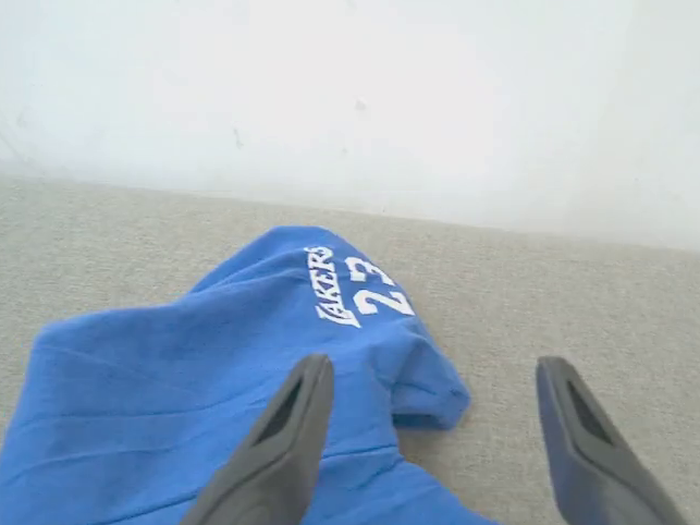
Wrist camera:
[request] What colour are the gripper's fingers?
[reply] Dark grey
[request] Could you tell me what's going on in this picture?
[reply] A crumpled blue garment with white lettering and a number lies on a grey-beige surface in front of a pale wall, with two dark gripper fingers in the foreground.
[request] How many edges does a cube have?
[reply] Twelve
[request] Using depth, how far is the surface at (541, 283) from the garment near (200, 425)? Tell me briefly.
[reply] The estimated distance from the garment near (200, 425) to the surface at (541, 283) is 25.9 centimeters.
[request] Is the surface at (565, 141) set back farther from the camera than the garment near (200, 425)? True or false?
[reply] true
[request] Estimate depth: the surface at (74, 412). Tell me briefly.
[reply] Measured from the camera, the surface at (74, 412) is 19.5 centimeters away.
